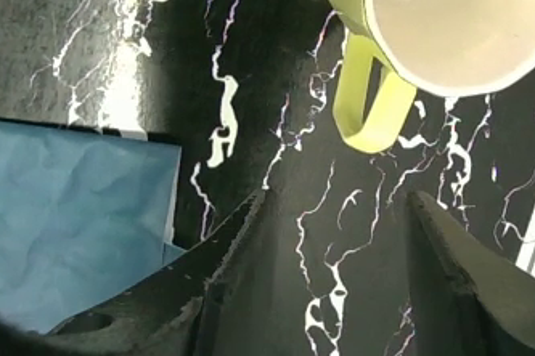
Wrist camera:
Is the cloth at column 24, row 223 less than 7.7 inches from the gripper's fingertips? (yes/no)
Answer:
no
